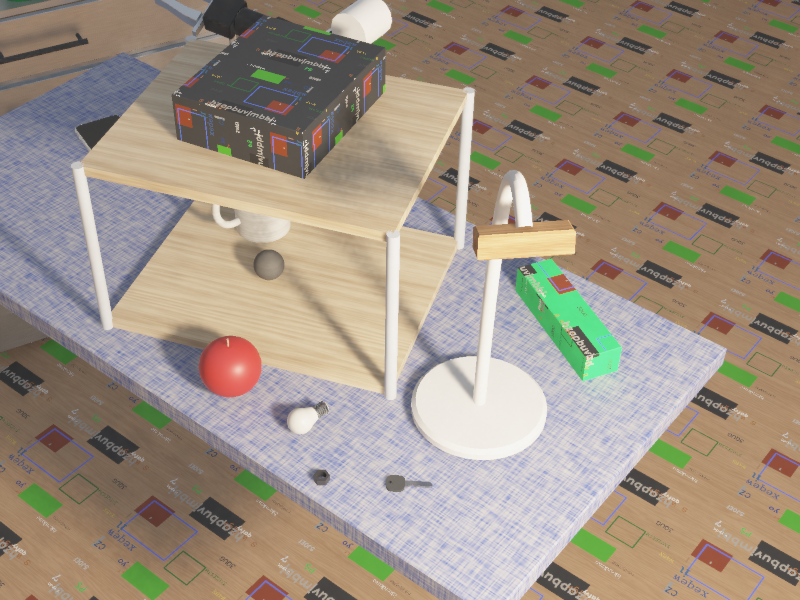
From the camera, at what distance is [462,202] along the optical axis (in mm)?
1622

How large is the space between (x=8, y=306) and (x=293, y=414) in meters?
0.452

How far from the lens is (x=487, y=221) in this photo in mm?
2970

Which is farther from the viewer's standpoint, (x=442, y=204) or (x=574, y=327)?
(x=442, y=204)

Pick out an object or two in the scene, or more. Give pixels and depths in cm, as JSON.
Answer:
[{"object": "box", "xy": [568, 320], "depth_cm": 151.2}, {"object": "ball", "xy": [268, 264], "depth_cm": 157.3}]

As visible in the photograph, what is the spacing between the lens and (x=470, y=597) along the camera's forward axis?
125.9 cm

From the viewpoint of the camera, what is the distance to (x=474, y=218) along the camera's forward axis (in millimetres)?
2978

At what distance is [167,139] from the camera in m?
1.426

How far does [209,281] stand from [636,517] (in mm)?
1081

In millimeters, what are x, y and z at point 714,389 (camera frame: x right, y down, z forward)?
(652, 186, 2564)

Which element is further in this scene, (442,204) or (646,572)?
(442,204)

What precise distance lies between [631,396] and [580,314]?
0.120 meters

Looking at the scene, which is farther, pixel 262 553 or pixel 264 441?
pixel 262 553

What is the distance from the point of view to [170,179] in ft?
4.491

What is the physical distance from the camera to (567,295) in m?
1.546

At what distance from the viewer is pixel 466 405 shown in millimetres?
1434

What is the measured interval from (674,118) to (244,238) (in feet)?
6.395

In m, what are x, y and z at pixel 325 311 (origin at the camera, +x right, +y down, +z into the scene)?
(-0.094, 0.014, 1.558)
